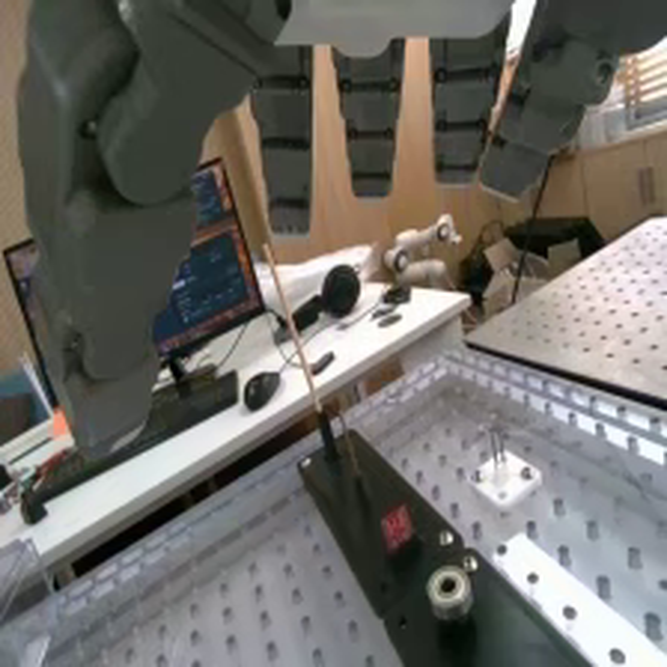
Query: Please estimate how far point (x=531, y=317) lies from point (x=602, y=284). In centimeters, please. Round it.
Result: 10 centimetres
Query: Give me the range from the camera to point (x=186, y=415). In centimeters, please. Round it.
Result: 84 centimetres
Query: Which is the more faraway one, point (x=531, y=317) or point (x=215, y=266)?
Result: Point (x=215, y=266)
Query: Which is closest to the camera between point (x=448, y=510) and point (x=183, y=293)?
Result: Point (x=448, y=510)
Query: How far does point (x=602, y=284) lie from the point of view of this shot? In centimeters, please. Round it.
Result: 52 centimetres
Query: How far back from the lens is point (x=471, y=602)? In centimeters, please. Round it.
Result: 23 centimetres
